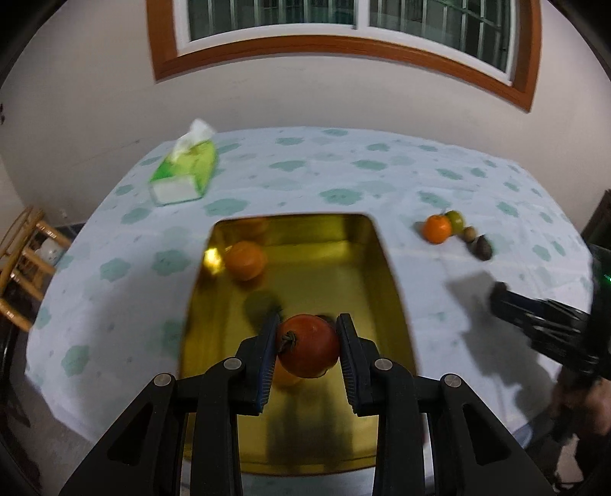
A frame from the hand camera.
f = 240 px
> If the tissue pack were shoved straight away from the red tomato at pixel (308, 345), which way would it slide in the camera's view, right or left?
left
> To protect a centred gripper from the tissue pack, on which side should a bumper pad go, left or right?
left
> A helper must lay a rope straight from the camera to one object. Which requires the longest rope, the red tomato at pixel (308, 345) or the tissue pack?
the tissue pack
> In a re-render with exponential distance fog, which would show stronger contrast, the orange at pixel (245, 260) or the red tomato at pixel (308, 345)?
the red tomato
